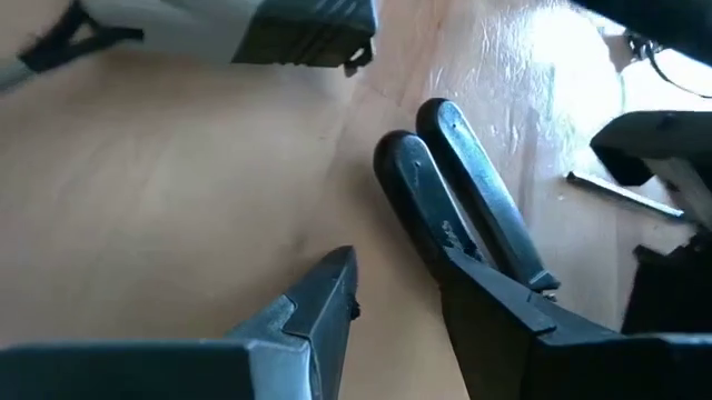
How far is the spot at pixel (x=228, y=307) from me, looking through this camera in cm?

8.8 cm

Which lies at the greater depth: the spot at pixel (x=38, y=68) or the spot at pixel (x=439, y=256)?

The spot at pixel (x=439, y=256)

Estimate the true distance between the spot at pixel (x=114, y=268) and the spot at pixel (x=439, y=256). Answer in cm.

8.0 cm

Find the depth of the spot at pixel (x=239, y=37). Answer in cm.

8.4 cm

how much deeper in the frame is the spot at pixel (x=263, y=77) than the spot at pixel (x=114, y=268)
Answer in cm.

2.7 cm

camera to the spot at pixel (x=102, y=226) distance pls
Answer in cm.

7.7 cm

